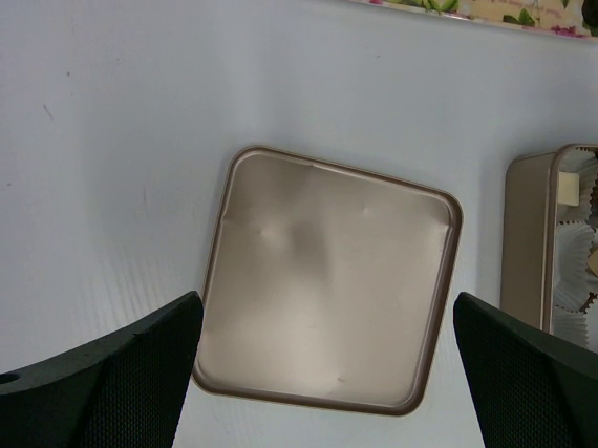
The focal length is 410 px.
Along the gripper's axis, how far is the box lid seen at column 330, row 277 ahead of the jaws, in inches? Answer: approx. 4.4 inches
